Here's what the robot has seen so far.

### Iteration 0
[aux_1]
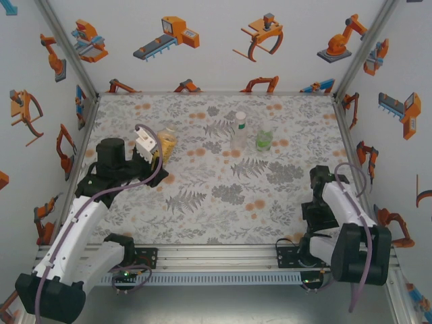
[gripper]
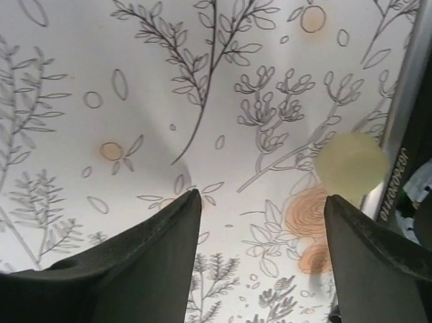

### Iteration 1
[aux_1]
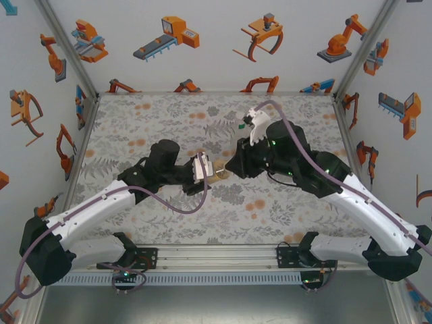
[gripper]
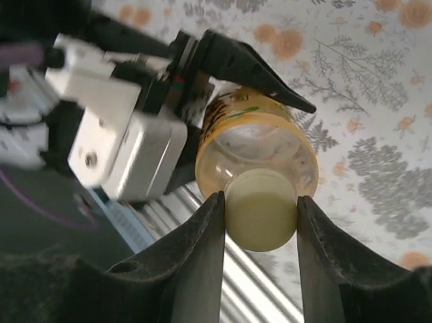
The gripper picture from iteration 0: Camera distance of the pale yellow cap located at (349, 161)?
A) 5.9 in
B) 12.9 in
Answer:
A
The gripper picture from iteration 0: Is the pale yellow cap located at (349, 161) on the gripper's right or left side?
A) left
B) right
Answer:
B
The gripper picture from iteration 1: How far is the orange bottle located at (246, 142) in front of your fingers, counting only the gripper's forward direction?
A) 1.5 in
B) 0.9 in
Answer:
A
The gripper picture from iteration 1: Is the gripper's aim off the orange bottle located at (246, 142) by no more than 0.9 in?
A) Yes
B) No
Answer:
A
